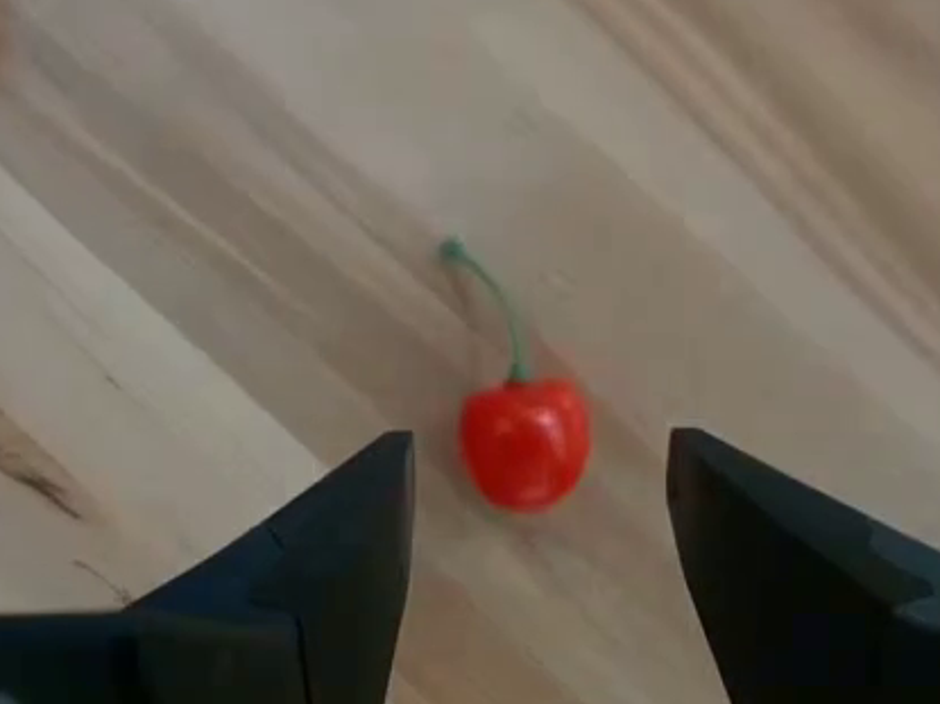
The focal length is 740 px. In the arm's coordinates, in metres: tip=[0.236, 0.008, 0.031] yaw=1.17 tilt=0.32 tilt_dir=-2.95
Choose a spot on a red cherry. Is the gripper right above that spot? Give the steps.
Red cherry: pixel (522, 444)
Where the gripper would land: (563, 426)
Error right in the image: about -0.007 m
Error up in the image: about -0.003 m
Image right, in the arm's axes = (cos(yaw), sin(yaw)) = (cos(1.17), sin(1.17)) = (0.390, 0.921)
Image up, in the arm's axes = (-sin(yaw), cos(yaw)) = (-0.921, 0.390)
Move = error right * image right + error up * image up = -0.007 * (0.390, 0.921) + (-0.003) * (-0.921, 0.390) = (0.000, -0.008) m
New position = tip + move = (0.236, 0.008) + (0.000, -0.008) = (0.236, 0.000) m
Length of the move = sqrt(0.000^2 + (-0.008)^2) = 0.008 m
Lined up (within 0.02 m)? 0.008 < 0.02, so yes
